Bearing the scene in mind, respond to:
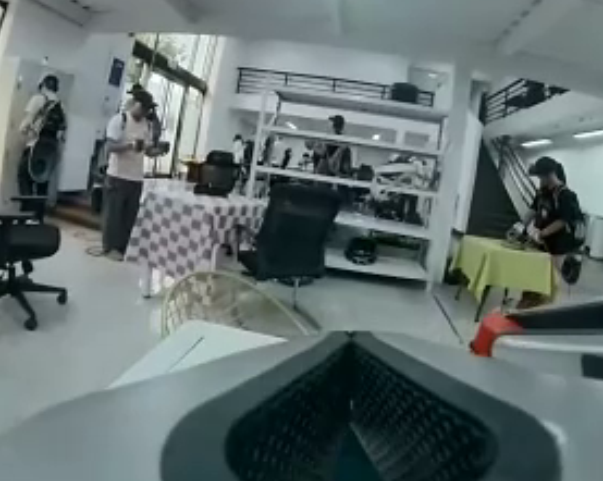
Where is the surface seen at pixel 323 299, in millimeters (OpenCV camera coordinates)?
(179, 506, 2841)

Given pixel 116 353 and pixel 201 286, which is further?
pixel 201 286

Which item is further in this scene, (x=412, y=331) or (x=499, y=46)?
(x=499, y=46)

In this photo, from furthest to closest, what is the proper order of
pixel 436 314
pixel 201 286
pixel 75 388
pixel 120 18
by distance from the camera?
pixel 120 18 → pixel 436 314 → pixel 201 286 → pixel 75 388

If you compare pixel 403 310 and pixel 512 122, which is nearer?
pixel 403 310

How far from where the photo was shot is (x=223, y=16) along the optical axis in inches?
138.70

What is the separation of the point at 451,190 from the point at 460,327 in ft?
5.240

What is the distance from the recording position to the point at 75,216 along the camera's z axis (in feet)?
12.289

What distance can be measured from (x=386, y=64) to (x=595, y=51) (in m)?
3.001

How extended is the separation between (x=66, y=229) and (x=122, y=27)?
2.771 m

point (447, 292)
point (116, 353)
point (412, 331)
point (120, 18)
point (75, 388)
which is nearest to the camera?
point (75, 388)

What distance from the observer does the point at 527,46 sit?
2.768 metres

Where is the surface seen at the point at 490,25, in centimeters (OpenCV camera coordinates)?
(193.4, -220.4, 256.9)

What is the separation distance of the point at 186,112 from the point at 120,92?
3.788 ft

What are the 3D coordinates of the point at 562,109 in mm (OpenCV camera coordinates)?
(3983, -1889, 3790)

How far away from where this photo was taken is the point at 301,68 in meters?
4.658

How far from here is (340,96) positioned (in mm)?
3086

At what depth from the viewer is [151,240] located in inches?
88.06

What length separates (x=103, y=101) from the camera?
4464mm

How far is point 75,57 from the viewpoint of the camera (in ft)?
12.286

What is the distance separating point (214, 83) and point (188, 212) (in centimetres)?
354.2

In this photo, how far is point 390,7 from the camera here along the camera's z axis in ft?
9.025

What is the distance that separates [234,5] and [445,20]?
2.477 meters
